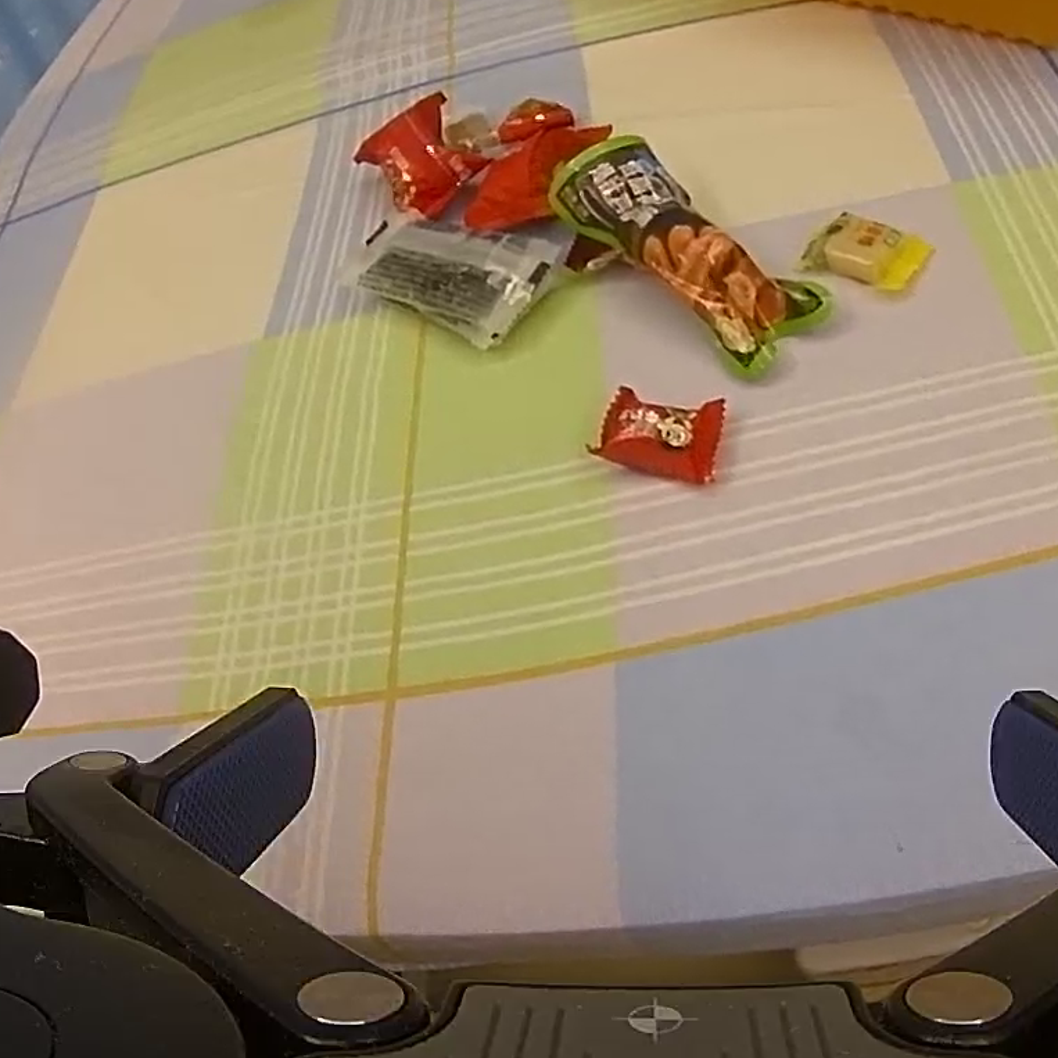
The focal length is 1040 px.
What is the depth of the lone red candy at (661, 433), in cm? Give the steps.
True span ≈ 3.9 cm
Endpoints: (601, 422), (719, 444)
Span in the image = √((719 - 601)² + (444 - 422)²) = 120 px
Depth = focal length · true span / span in the image = 1040 · 3.9 / 120 = 33.8 cm
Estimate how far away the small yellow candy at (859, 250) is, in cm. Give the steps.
True span ≈ 4.3 cm
Endpoints: (814, 237), (924, 270)
Span in the image = √((924 - 814)² + (270 - 237)²) = 115 px
Depth = focal length · true span / span in the image = 1040 · 4.3 / 115 = 38.9 cm
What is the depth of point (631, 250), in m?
0.376
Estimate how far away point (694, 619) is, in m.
0.304
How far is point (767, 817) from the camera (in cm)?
26.4
